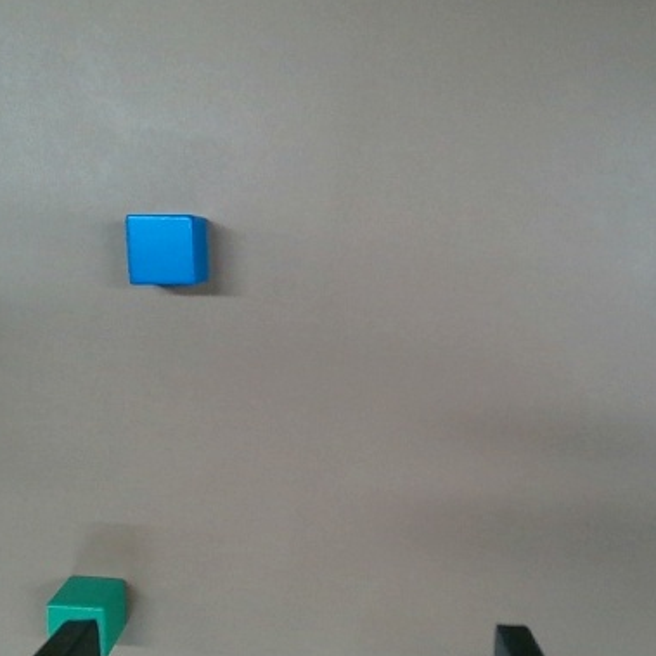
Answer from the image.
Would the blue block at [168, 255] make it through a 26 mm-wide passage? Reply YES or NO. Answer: NO.
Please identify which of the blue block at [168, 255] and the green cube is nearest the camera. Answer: Should be the blue block.
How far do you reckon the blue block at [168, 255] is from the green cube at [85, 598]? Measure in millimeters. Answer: Roughly 299 mm.
